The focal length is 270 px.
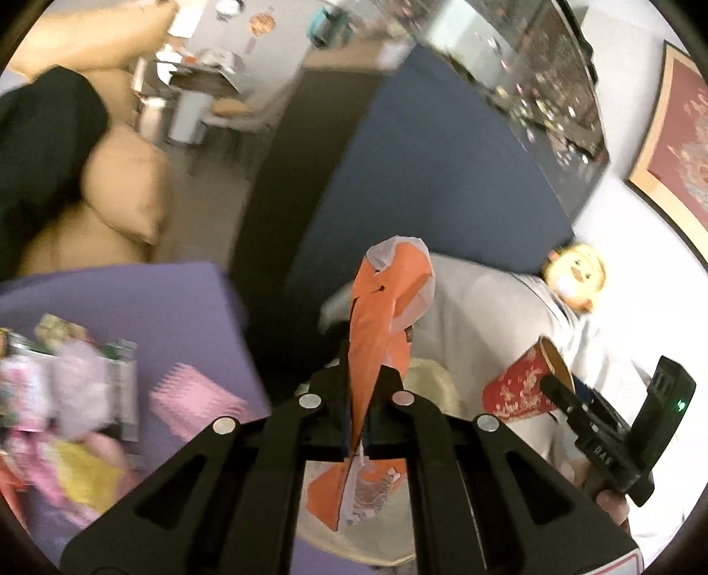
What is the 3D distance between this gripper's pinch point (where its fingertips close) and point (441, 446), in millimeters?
78

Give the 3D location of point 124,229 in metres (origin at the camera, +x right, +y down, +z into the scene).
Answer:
(-0.366, -0.086, 0.319)

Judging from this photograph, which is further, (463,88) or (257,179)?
(257,179)

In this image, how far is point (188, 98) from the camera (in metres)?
1.695

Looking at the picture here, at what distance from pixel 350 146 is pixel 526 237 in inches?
22.10

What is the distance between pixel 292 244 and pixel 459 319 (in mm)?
259

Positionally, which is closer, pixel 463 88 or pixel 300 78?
pixel 463 88

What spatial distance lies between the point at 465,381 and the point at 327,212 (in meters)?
0.283

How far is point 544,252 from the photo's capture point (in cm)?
72.9

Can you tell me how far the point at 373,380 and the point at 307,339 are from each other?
1.432 ft

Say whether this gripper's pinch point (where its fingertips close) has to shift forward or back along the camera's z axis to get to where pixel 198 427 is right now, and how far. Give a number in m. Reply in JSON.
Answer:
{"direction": "forward", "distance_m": 0.036}

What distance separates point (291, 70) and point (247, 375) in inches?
162.17

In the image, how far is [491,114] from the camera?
1.003 ft

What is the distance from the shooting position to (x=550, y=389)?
6.68 inches

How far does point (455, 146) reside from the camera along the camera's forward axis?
32.9cm

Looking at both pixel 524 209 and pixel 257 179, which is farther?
pixel 257 179

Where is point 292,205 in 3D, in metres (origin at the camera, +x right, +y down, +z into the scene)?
(-0.094, -0.125, 0.419)

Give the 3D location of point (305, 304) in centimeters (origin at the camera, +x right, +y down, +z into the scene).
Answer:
(-7.4, 3.6, 44.5)

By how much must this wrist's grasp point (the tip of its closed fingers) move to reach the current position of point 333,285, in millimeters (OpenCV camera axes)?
(-27, -31, 307)

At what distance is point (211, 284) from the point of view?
0.332 meters

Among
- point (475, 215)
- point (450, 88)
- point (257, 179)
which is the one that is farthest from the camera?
point (257, 179)

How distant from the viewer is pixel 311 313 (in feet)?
1.521

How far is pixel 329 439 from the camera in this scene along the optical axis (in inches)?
2.55

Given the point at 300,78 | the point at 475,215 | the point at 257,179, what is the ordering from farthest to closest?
the point at 257,179 → the point at 300,78 → the point at 475,215

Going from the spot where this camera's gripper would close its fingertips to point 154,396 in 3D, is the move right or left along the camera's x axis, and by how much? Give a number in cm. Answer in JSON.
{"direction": "left", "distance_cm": 16.4}

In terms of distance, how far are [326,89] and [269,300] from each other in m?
0.382

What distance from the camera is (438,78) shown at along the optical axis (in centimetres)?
24.6
